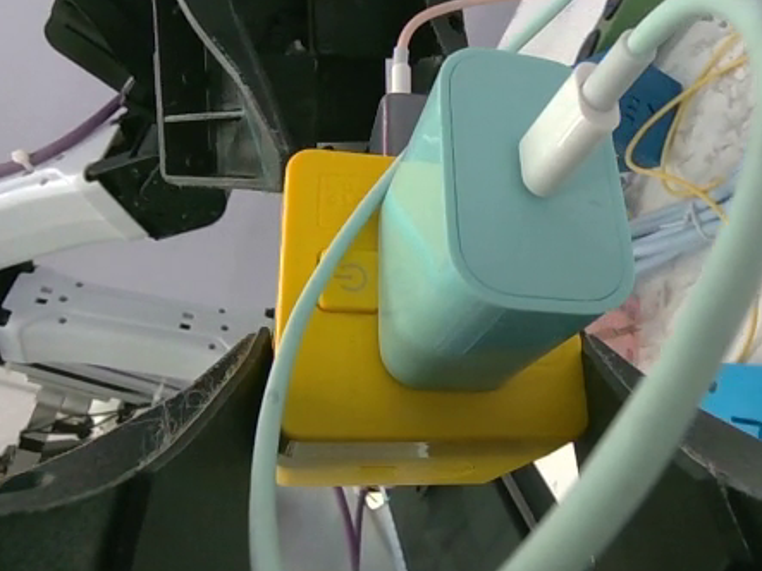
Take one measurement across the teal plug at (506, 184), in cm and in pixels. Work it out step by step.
Actual span: about 5.0 cm
Opposite edges: (506, 52), (506, 375)
Span in the image = 375 - 52 = 323 px
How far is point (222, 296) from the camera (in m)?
0.863
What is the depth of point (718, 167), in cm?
39.1
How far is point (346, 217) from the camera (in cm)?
13.1
